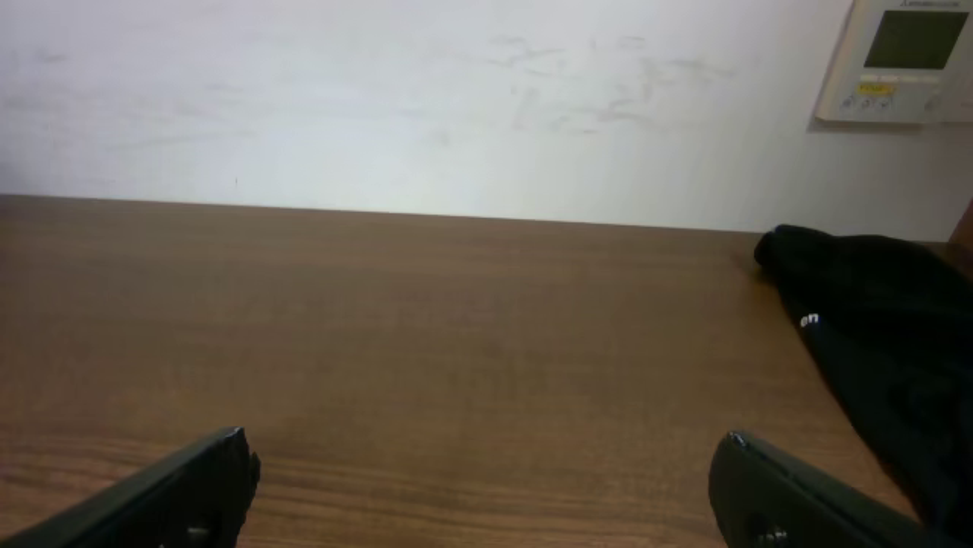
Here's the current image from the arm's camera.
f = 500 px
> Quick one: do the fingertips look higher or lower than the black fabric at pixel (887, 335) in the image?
lower
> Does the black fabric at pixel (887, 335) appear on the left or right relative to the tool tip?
right
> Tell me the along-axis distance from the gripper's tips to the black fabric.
26.6 centimeters
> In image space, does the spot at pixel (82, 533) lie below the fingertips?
yes
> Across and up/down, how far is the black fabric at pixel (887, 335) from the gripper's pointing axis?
right: 32.3 centimeters and down: 13.8 centimeters
